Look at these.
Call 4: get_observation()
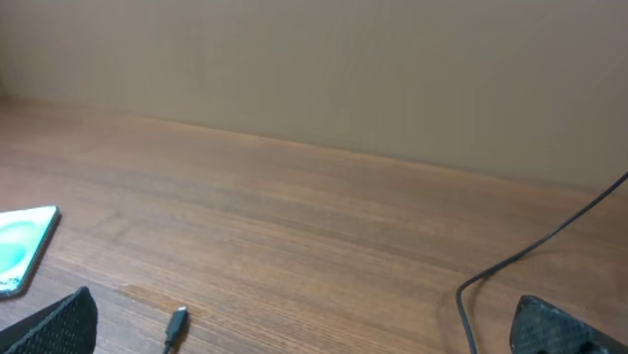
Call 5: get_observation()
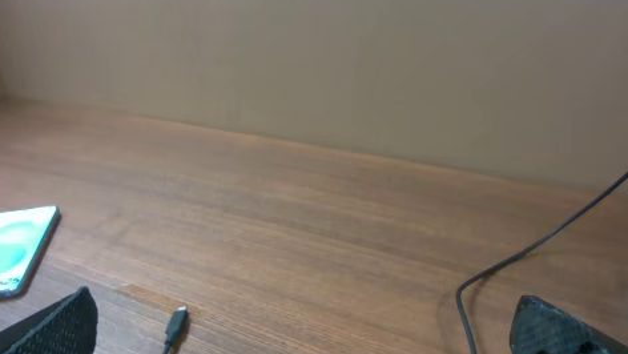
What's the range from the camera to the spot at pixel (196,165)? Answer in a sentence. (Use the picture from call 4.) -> Along the camera's viewing axis, the spot at pixel (196,165) is 609 millimeters out.
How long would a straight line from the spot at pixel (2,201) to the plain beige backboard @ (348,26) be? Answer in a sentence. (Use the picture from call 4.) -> distance from the spot at pixel (2,201) to the plain beige backboard @ (348,26) is roughly 493 millimeters
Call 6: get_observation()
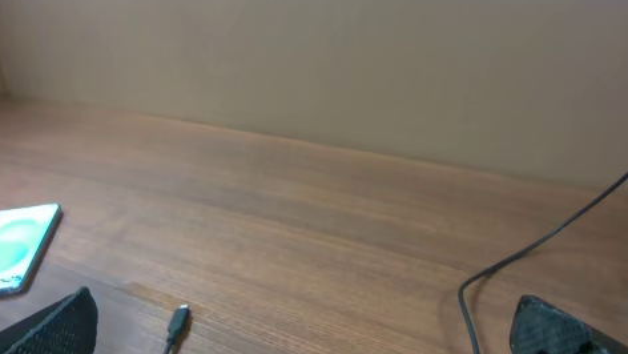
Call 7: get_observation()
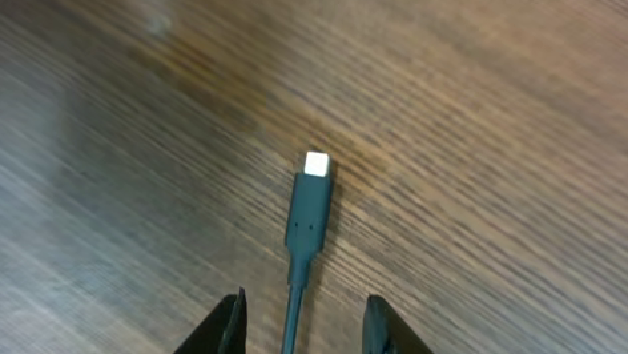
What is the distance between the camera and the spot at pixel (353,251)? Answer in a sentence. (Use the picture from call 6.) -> The spot at pixel (353,251) lies at roughly 429 millimeters from the camera.
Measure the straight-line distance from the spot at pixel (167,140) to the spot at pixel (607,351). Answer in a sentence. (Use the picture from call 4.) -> The direct distance between the spot at pixel (167,140) and the spot at pixel (607,351) works out to 695 millimeters.
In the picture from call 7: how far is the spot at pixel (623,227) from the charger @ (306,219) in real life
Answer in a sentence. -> The segment joining the charger @ (306,219) and the spot at pixel (623,227) has a length of 94 millimeters.
